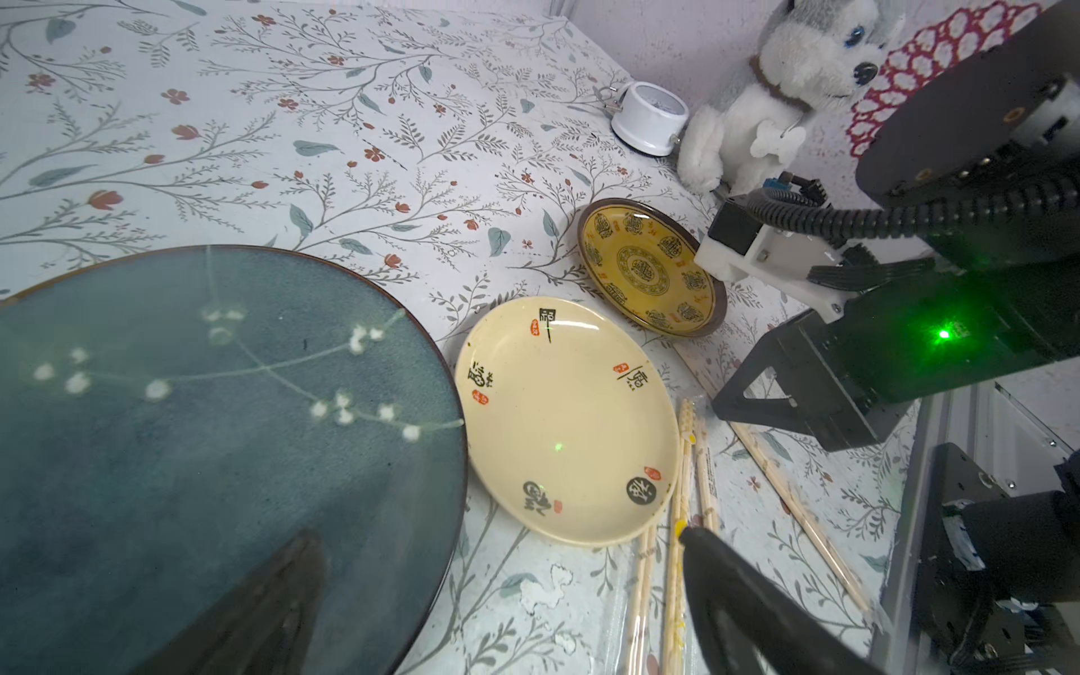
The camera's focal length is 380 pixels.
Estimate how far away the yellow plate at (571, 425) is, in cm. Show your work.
True size ≈ 14.6 cm
Edges: (546, 298), (593, 546)
Apparent size = √((593 − 546)² + (546 − 298)²) = 252 px
Depth = focal length × true size / apparent size = 380 × 14.6 / 252 = 22.0 cm
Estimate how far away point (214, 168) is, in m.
0.26
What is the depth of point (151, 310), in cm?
17.9
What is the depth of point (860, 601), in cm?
24.3
